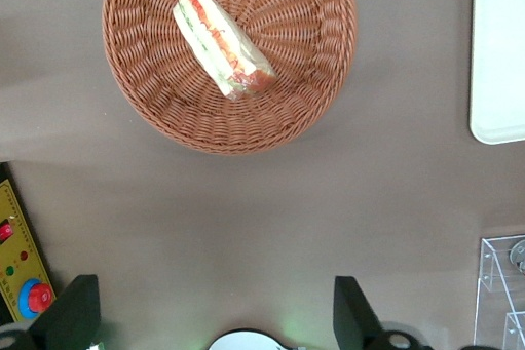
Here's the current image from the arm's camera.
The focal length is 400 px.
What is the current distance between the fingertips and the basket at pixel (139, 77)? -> 39.2 centimeters
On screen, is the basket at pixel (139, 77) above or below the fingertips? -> above
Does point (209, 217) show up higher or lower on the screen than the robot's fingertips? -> higher
